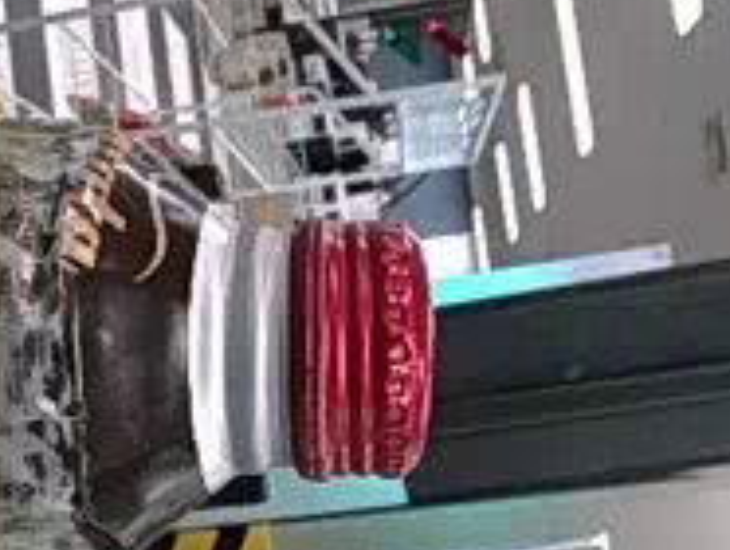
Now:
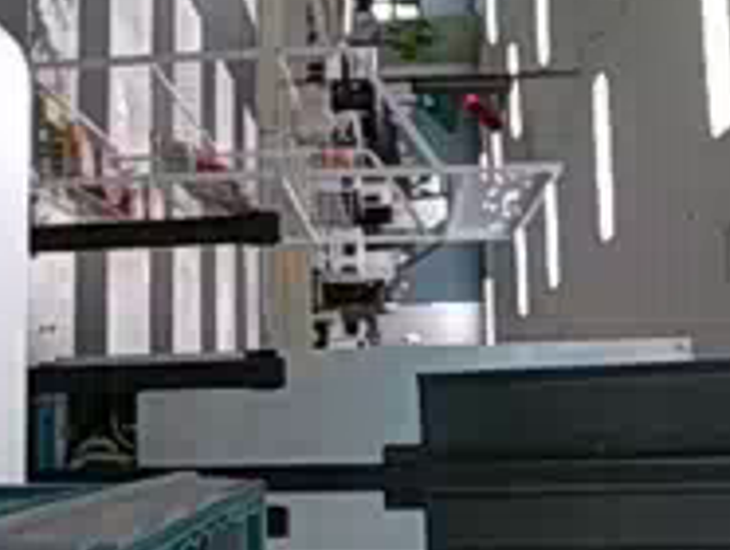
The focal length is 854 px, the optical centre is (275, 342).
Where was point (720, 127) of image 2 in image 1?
[686, 24]
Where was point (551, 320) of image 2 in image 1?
[541, 242]
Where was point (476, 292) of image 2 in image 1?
[466, 224]
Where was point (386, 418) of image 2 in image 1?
hidden
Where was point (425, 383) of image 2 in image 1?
hidden
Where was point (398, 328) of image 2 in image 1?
hidden
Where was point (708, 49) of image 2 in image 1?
out of view
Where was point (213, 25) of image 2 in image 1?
out of view
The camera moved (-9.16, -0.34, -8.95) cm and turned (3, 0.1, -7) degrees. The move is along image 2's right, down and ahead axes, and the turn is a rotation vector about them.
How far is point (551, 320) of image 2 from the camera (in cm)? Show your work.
In image 1: (541, 242)
Lens distortion: small
Corrected for the turn = (541, 242) rotated by (-3, -0.1, 7) degrees = (546, 320)
Parallax in x = 546 - 551 = -5 px, too small to triangulate
Depth ≈ 651.1 cm
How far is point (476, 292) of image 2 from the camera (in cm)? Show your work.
In image 1: (466, 224)
Lens distortion: small
Corrected for the turn = (466, 224) rotated by (-3, -0.1, 7) degrees = (474, 293)
Parallax in x = 474 - 476 = -2 px, too small to triangulate
Depth ≈ 658.4 cm
